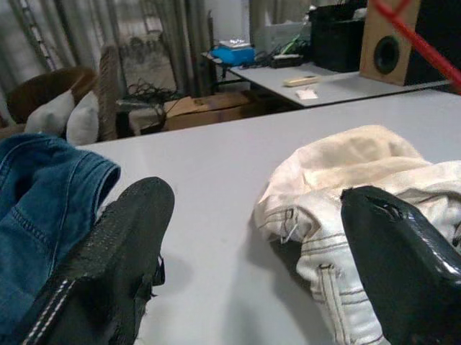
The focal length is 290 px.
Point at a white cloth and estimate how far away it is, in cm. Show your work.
Location: (48, 118)
Edges: (44, 104), (61, 134)
Span in the image = sqrt((61 - 44)^2 + (134 - 104)^2) = 34 px
Real span ≈ 14.4 cm
Distance from the camera = focal length * real span / span in the image = 290 * 14.4 / 34 = 122.8 cm
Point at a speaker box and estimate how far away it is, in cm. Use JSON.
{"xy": [390, 60], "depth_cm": 87.7}
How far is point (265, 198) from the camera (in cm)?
32.1
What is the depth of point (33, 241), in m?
0.266
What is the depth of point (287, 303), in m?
0.257
